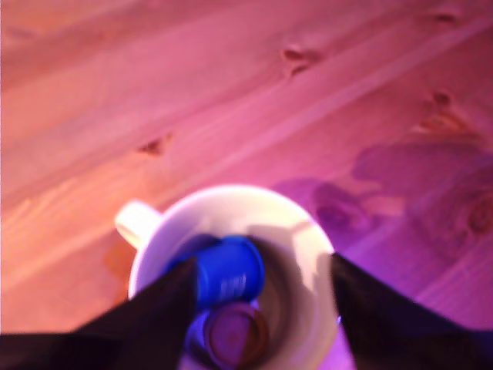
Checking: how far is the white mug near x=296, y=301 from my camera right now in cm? 17.0 cm
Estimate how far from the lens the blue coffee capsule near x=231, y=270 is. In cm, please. 16.4 cm
